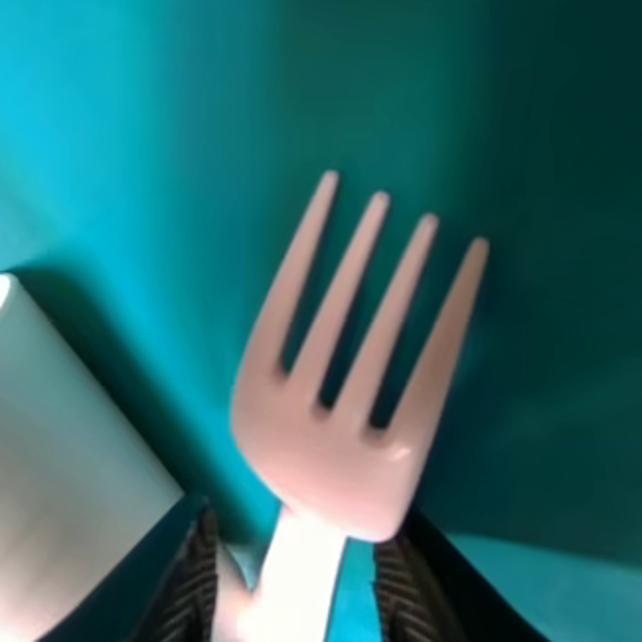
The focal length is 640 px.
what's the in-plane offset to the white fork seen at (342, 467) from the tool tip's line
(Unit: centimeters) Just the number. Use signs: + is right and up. [0.6, 1.8]
